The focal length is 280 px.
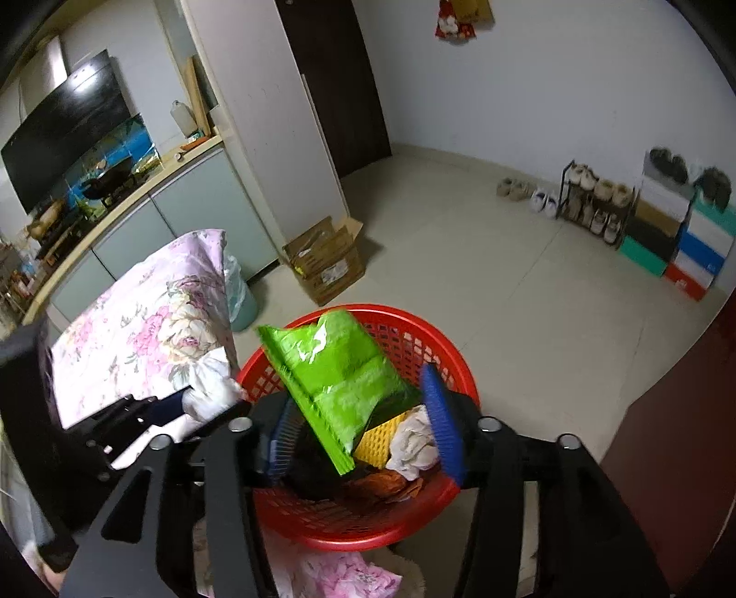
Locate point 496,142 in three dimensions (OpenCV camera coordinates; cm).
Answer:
(84.2, -102.7, 147.3)

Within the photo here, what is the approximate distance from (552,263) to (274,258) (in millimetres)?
1379

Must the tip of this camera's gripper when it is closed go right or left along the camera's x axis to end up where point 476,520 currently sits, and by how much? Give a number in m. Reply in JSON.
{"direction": "right", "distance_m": 0.023}

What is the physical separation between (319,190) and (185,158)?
60.7 cm

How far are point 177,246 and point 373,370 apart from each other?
515mm

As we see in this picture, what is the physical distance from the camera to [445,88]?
4.703 feet

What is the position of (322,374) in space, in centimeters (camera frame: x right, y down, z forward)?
(-1.5, 2.6, 9.7)

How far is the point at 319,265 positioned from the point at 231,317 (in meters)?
0.455

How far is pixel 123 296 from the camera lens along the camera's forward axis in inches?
15.22

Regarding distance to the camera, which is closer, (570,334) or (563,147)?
(570,334)

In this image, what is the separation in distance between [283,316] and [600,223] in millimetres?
1625

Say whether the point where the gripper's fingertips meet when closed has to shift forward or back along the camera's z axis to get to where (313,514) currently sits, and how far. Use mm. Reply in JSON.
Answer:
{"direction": "forward", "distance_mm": 53}

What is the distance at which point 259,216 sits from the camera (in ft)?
4.144

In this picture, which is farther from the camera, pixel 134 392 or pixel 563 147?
pixel 563 147

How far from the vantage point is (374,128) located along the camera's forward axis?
2.018 m

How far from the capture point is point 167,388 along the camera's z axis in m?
0.219

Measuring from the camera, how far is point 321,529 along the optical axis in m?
0.154

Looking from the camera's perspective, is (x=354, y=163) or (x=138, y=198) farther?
(x=354, y=163)

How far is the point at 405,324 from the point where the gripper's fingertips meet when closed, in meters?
0.115

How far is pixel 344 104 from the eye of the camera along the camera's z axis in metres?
1.753

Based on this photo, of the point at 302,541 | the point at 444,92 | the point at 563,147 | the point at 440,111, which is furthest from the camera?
the point at 440,111

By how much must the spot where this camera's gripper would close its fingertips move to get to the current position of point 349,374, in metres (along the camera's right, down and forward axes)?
(-0.007, -0.011, -0.030)

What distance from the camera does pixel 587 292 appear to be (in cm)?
91.6

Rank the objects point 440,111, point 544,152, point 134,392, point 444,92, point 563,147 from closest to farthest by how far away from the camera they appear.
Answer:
point 134,392 → point 563,147 → point 544,152 → point 444,92 → point 440,111

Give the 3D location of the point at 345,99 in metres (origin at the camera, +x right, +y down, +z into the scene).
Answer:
(-0.154, -1.524, 1.730)

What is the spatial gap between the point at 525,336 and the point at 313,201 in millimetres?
979

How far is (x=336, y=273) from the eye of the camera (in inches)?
45.98
